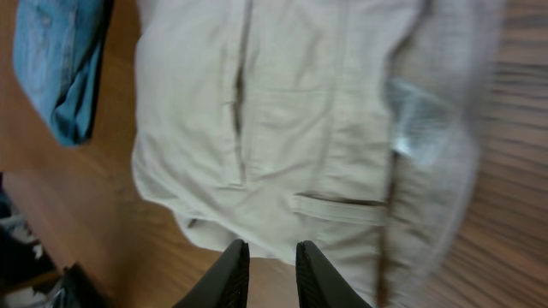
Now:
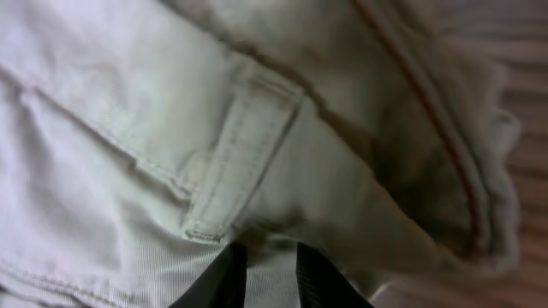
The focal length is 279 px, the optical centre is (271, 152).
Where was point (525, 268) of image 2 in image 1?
out of view
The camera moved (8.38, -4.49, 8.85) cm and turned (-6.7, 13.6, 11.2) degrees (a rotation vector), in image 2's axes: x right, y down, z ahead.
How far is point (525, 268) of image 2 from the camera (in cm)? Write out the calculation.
Match in image 1: out of view, so can't triangulate
Depth: about 7.8 cm
